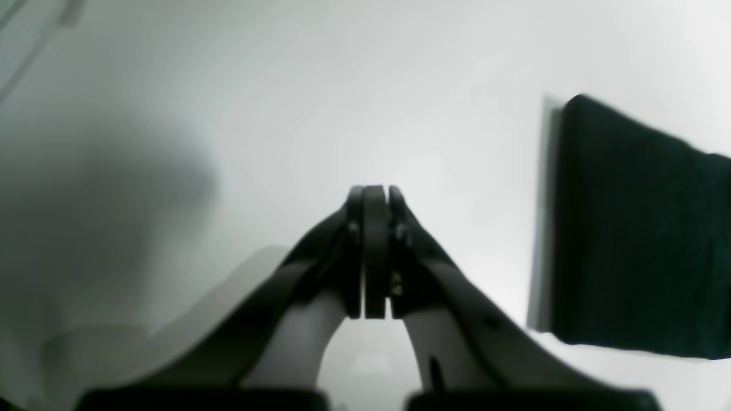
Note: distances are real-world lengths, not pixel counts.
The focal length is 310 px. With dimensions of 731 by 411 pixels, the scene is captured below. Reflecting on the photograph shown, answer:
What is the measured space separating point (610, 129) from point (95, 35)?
0.36 metres

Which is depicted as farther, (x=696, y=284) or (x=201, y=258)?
(x=696, y=284)

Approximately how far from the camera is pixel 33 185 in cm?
16.3

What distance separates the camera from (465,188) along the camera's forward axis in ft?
0.72

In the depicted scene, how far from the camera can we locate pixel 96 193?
0.17 metres

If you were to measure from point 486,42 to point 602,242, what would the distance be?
177 mm

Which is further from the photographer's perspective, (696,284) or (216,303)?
(696,284)

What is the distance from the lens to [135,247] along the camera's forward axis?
170mm

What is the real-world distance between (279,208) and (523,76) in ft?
0.68

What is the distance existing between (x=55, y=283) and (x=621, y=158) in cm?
38.4

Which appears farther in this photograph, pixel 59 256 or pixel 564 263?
pixel 564 263

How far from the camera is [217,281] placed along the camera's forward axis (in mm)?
177

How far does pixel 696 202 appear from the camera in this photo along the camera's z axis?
0.839 feet

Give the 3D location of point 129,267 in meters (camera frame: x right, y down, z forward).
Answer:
(-0.132, 0.032, 0.167)

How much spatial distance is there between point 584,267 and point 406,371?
152mm

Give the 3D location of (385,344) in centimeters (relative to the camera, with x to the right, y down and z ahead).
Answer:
(0.9, 8.5, 19.4)

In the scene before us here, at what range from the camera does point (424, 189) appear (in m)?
0.21

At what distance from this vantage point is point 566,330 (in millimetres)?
224

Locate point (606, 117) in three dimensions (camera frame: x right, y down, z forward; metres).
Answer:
(0.190, -0.074, 0.249)

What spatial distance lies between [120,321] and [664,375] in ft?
1.25

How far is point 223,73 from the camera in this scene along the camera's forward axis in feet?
0.63
